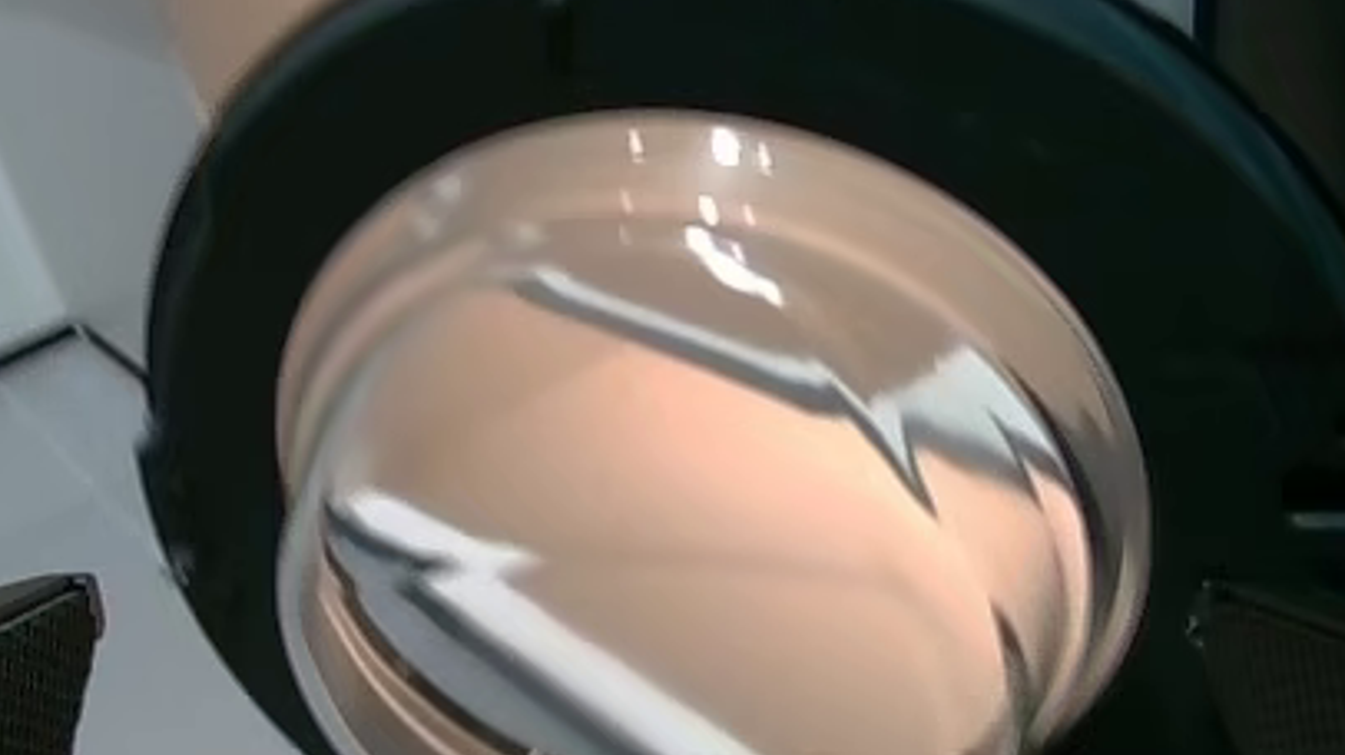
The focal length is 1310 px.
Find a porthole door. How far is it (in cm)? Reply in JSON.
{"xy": [700, 498], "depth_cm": 39.4}
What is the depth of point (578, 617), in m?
0.429
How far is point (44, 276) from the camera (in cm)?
176.5
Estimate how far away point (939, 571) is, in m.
0.386
